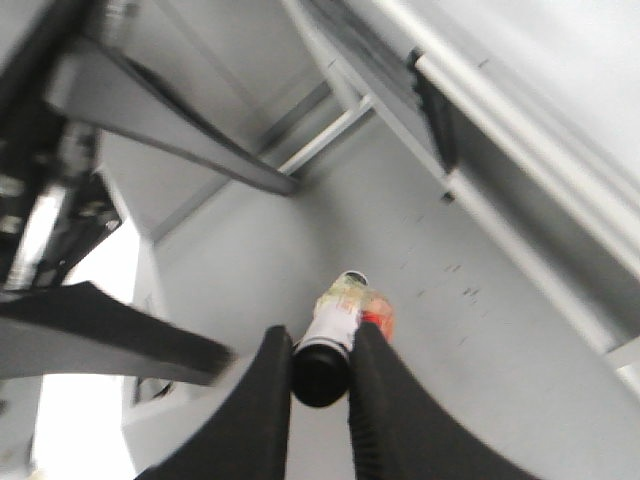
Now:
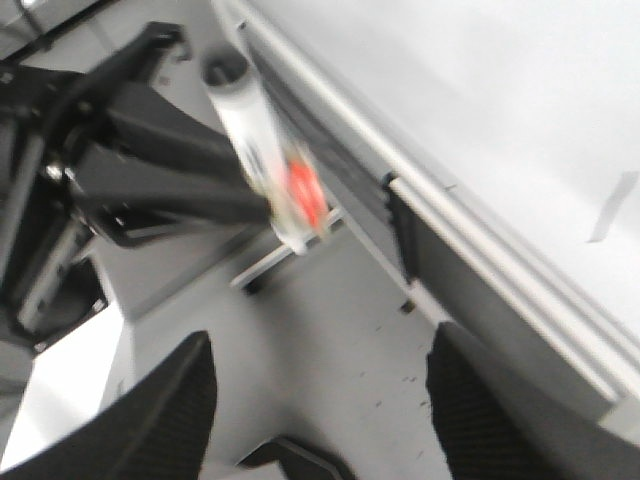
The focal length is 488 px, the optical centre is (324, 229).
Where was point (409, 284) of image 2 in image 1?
[448, 174]
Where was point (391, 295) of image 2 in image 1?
[431, 185]
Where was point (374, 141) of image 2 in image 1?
[393, 11]
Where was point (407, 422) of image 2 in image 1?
[450, 310]
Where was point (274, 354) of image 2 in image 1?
[315, 250]
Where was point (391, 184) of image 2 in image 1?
[417, 63]
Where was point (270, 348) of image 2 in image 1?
[311, 244]
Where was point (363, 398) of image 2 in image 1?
[405, 288]
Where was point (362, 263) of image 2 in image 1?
[401, 152]
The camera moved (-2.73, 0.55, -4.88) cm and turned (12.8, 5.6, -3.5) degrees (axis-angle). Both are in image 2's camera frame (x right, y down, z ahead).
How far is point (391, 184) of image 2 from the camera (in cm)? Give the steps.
Match in image 1: (417, 63)
Lens distortion: small
With the camera's turn undone = (417, 63) rotated by (-12.8, -5.6, 3.5) degrees = (371, 183)
Parallax in x = 371 − 391 = -20 px
Pixels from centre = 371 − 324 = 47 px
Depth = (focal length × move right − pixels from centre × move ahead) ÷ parallax = (488 × (-2.73) − 47 × (-4.88)) ÷ (-20) = (-1332.24 − (-229.36)) ÷ (-20) = -1102.88 ÷ (-20) = 55.1 cm
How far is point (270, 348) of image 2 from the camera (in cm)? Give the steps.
Match in image 1: (311, 244)
Lens distortion: small
With the camera's turn undone = (311, 244) rotated by (-12.8, -5.6, 3.5) degrees = (257, 354)
Parallax in x = 257 − 270 = -13 px
Pixels from centre = 257 − 324 = -67 px
Depth = (focal length × move right − pixels from centre × move ahead) ÷ parallax = (488 × (-2.73) − (-67) × (-4.88)) ÷ (-13) = (-1332.24 − 326.96) ÷ (-13) = -1659.2 ÷ (-13) = 127.6 cm
